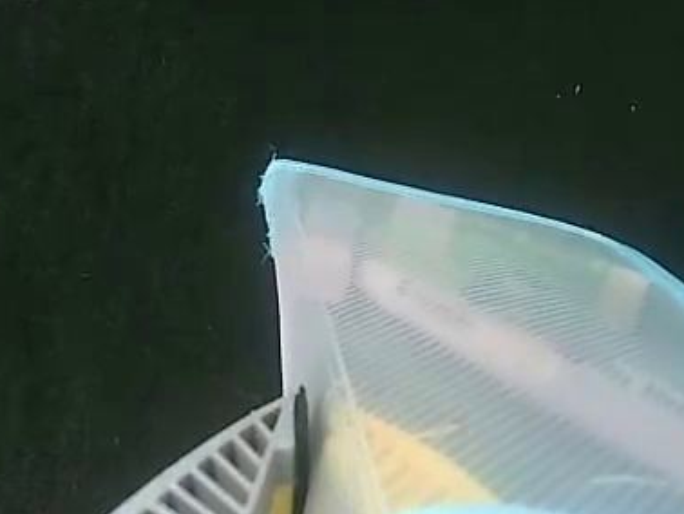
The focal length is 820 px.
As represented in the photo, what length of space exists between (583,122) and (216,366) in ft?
0.620

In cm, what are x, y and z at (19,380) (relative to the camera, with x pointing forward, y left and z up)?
(33.7, 12.9, -5.0)

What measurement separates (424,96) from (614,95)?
8.4cm

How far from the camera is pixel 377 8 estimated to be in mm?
380

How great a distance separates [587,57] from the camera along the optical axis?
36.9cm

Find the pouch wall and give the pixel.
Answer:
(556, 406)

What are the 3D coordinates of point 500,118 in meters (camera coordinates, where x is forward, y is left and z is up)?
(0.361, -0.069, 0.061)

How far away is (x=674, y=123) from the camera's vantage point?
0.357 metres

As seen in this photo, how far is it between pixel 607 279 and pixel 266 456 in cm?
18.9

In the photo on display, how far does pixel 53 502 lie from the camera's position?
32.0 cm

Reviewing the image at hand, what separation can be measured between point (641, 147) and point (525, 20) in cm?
7.8

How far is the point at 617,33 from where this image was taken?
0.372 m

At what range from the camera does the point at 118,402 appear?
1.090 feet

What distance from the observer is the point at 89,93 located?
37.1 cm

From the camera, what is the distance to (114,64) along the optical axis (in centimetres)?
37.4
